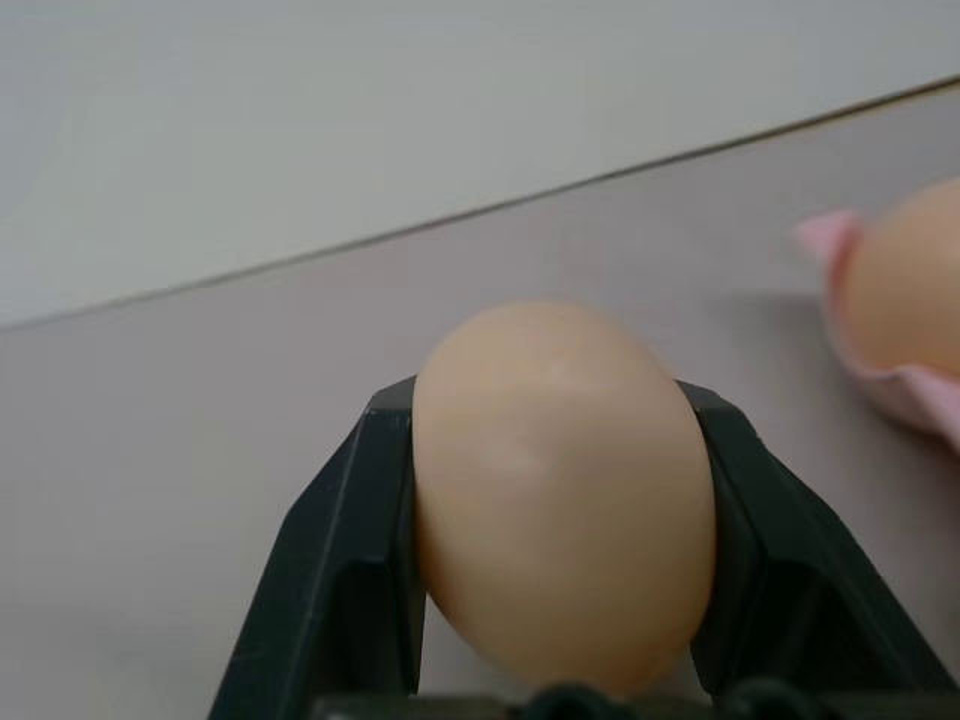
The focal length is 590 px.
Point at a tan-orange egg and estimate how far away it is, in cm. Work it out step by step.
Pixel: (564, 486)
Endpoints: (417, 505), (711, 491)
Size in pixels = sqrt((711 - 417)^2 + (505 - 491)^2) = 294 px
Actual size ≈ 3.3 cm
Depth = focal length * actual size / size in pixels = 590 * 3.3 / 294 = 6.6 cm
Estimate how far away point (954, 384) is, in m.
0.08
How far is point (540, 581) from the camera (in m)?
0.06
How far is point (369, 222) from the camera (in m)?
0.15
